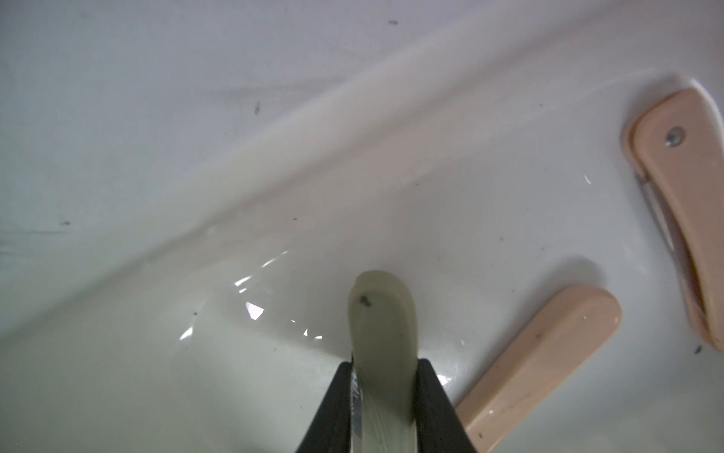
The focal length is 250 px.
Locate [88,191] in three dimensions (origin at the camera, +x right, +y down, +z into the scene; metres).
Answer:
(-0.094, -0.011, 0.084)

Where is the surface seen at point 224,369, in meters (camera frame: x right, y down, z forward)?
(-0.057, 0.051, 0.097)

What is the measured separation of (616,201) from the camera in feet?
0.295

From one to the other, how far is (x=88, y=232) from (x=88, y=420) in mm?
73

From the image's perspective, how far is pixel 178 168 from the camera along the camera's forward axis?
84 mm

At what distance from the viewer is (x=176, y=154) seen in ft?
0.273

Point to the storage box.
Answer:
(118, 372)

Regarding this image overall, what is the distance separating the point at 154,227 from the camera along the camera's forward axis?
8.7 centimetres

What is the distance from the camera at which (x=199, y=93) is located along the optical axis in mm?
80

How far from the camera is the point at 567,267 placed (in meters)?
0.095

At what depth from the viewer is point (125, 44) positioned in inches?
3.01

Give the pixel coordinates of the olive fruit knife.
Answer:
(382, 333)

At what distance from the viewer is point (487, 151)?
8.4 centimetres

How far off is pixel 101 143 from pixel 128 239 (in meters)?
0.030

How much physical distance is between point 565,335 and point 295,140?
117 mm

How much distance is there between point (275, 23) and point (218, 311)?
9.2 centimetres
